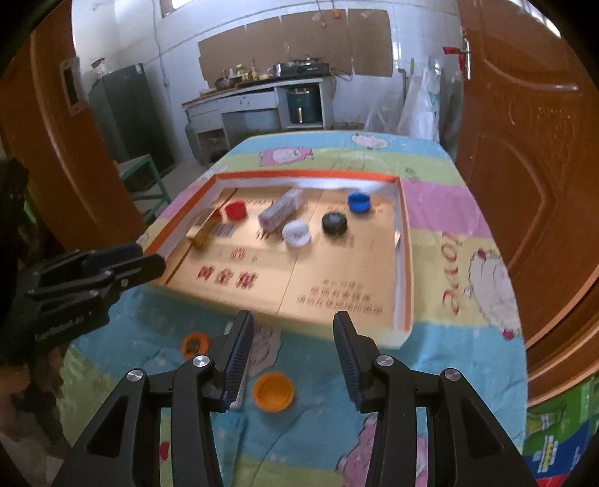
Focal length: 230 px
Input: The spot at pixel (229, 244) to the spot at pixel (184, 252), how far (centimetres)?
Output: 7 cm
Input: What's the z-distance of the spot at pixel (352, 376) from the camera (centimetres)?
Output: 8 cm
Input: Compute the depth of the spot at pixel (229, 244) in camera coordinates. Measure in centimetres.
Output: 28 cm
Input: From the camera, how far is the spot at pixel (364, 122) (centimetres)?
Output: 169 cm
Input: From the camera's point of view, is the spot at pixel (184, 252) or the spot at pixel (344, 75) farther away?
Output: the spot at pixel (344, 75)
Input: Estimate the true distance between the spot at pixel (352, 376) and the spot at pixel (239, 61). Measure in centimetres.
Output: 243 cm
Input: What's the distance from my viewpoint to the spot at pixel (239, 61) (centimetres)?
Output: 154 cm
